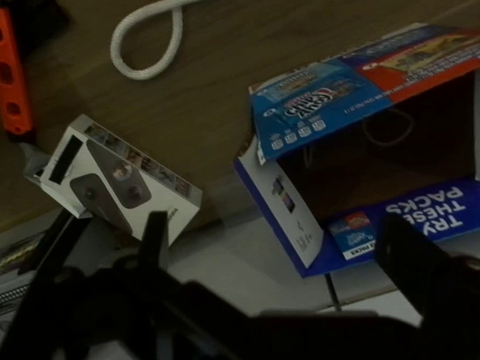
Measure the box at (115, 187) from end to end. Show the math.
True size ≈ 23.3 cm
Endpoints: (55, 149), (181, 230)
Apparent size = √((181 − 55)² + (230 − 149)²) = 150 px
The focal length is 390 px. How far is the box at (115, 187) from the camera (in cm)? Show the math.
Distance from the camera = focal length × true size / apparent size = 390 × 23.3 / 150 = 60.6 cm
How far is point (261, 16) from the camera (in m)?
0.53
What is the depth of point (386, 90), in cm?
35.4
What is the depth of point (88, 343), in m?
0.11
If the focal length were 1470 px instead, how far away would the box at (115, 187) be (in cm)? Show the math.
Distance from the camera = focal length × true size / apparent size = 1470 × 23.3 / 150 = 228.3 cm
